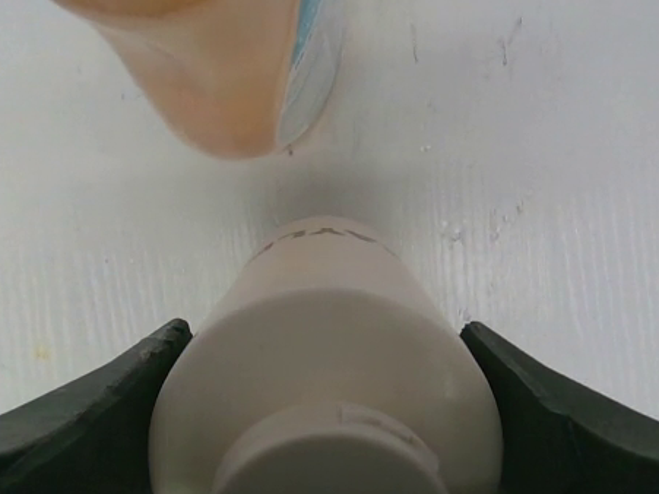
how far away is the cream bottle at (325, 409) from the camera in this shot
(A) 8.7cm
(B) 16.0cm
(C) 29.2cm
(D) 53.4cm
A
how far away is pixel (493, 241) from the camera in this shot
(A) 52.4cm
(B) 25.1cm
B
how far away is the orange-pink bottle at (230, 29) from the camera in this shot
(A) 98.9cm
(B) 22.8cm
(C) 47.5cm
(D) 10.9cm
D
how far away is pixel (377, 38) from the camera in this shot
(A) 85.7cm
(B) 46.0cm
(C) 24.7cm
C
